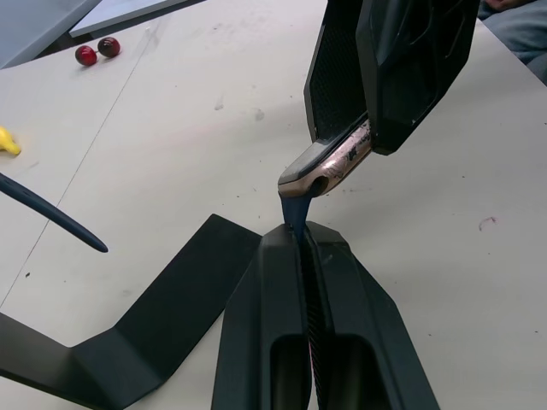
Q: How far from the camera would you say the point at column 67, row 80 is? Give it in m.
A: 0.533m
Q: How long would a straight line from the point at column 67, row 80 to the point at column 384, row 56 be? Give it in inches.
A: 23.6in
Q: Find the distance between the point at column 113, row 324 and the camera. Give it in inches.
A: 7.8in
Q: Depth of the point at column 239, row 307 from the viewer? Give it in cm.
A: 6.5cm
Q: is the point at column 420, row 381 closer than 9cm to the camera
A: Yes
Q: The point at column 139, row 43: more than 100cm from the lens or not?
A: No
